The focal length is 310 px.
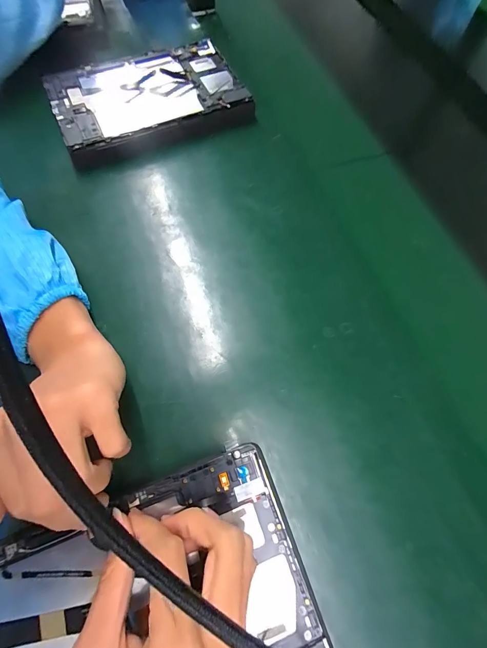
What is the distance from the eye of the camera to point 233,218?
363 millimetres

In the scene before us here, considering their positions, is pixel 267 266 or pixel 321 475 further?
pixel 267 266

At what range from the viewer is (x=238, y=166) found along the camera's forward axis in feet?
1.289

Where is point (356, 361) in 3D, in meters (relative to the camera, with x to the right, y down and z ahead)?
(0.110, 0.037, 0.301)

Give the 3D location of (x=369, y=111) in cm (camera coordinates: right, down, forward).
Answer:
(49.8, -84.3, 122.2)

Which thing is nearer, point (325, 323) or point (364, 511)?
point (364, 511)

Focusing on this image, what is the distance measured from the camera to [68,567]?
212mm

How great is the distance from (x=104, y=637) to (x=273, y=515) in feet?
0.389

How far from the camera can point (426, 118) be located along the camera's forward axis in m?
0.843

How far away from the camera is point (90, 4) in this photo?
19.94 inches

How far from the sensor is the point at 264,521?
0.746 feet

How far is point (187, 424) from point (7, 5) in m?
0.534

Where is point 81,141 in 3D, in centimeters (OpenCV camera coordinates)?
(-19.3, -21.8, 36.8)

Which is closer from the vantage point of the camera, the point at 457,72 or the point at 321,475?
the point at 321,475

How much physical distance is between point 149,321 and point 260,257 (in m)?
0.139

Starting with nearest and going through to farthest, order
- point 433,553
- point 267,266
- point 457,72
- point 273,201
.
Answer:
point 433,553, point 267,266, point 273,201, point 457,72

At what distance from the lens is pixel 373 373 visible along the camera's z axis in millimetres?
298

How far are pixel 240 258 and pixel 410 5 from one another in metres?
1.493

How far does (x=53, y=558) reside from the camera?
21.3 cm

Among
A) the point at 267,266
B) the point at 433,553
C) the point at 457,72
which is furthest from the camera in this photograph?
the point at 457,72

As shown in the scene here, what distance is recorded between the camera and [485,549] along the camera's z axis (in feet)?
0.823

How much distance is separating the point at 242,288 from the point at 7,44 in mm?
423

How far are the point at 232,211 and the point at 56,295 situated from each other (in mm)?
210
